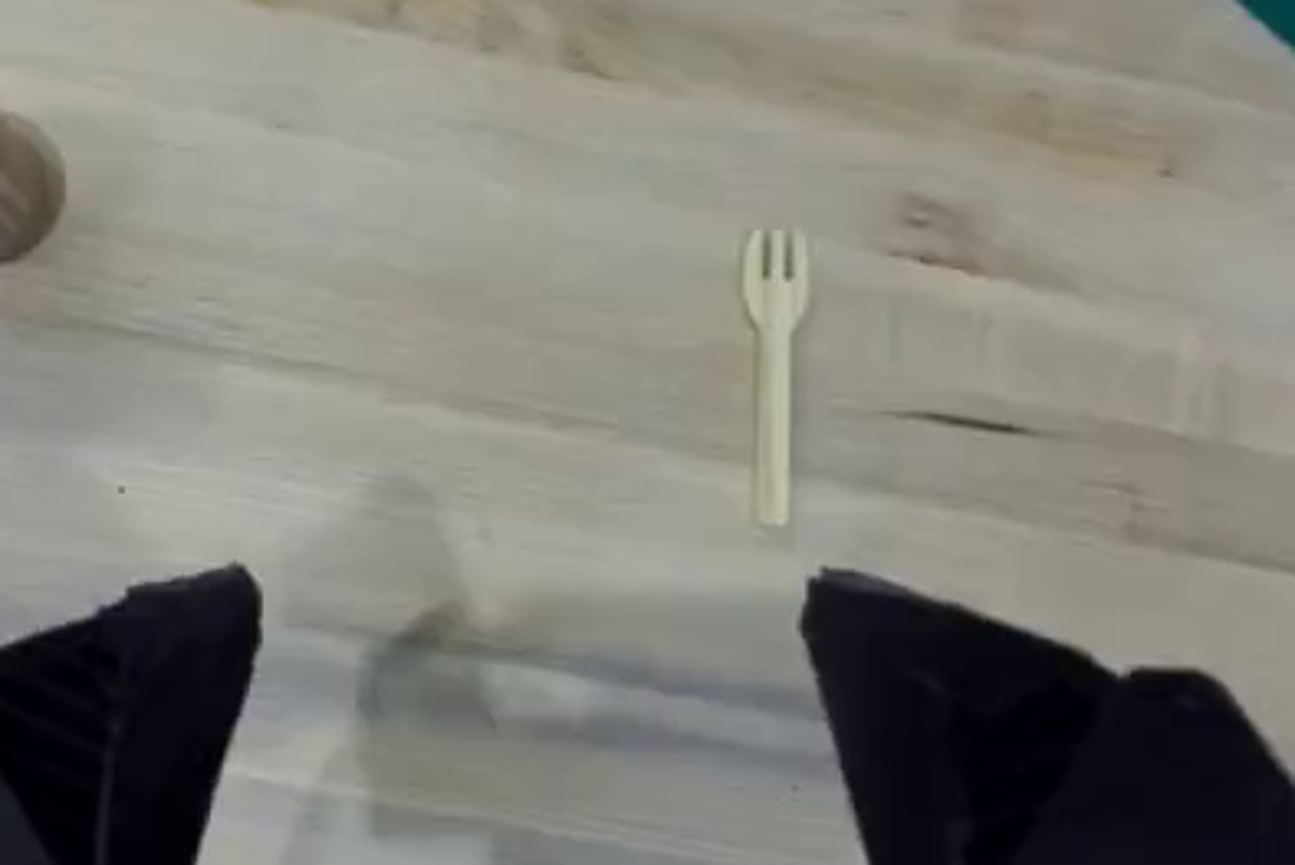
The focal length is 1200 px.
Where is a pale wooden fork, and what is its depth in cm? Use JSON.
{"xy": [780, 254], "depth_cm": 45.5}
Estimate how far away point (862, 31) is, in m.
0.47
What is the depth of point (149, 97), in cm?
44.4
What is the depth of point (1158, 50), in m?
0.47
